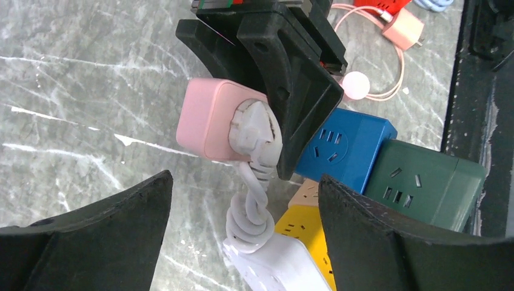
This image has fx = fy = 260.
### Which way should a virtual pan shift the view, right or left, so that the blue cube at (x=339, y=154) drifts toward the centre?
Right.

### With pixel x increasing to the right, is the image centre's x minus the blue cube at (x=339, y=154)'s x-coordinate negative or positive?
Negative.

